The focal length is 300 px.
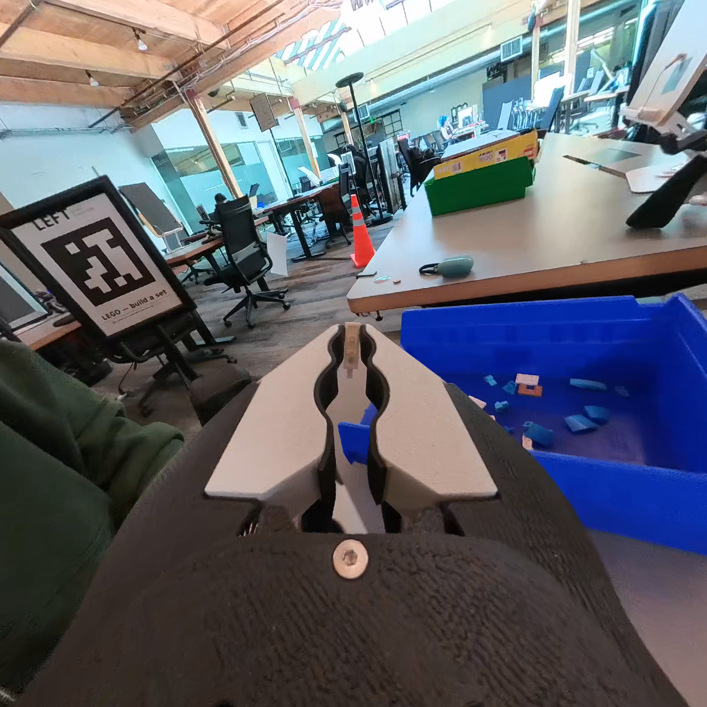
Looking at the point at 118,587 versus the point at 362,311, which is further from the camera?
the point at 362,311

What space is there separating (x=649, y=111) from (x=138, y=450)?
966 mm

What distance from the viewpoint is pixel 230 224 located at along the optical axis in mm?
2356

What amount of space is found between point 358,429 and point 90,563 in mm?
273

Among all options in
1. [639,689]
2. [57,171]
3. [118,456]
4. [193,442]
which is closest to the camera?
[639,689]

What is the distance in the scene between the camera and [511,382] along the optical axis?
1.240 feet

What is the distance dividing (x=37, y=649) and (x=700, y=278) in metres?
0.831

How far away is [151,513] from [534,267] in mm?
541

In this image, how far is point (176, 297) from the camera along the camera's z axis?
73.7cm

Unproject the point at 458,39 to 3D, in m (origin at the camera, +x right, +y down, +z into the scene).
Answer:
(1.685, -5.048, 4.770)

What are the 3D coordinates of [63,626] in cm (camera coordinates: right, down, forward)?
(-23.9, 22.5, 24.5)

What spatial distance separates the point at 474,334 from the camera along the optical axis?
0.387 m

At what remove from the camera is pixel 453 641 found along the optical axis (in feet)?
0.136

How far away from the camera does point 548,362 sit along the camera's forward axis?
365 millimetres

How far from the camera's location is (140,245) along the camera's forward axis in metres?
0.672

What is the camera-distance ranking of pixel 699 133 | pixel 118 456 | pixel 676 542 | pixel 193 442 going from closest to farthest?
pixel 193 442, pixel 676 542, pixel 118 456, pixel 699 133

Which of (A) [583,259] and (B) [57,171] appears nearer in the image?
(A) [583,259]

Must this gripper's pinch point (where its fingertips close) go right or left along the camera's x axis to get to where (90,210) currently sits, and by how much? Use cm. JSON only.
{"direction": "left", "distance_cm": 55.0}

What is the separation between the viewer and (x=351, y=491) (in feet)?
1.077

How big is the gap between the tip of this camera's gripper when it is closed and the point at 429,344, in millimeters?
289

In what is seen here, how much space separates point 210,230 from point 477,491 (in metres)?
3.203

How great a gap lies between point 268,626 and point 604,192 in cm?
93.5

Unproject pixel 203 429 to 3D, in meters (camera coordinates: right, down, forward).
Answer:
(-0.040, 0.021, 0.080)

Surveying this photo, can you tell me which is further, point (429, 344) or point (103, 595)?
point (429, 344)

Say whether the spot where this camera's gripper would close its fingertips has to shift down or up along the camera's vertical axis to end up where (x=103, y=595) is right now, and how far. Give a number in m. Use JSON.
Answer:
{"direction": "down", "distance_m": 0.054}

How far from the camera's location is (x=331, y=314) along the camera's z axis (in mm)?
2510

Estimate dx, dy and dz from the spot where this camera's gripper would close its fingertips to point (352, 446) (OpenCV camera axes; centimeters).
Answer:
(-0.1, 10.5, 14.1)
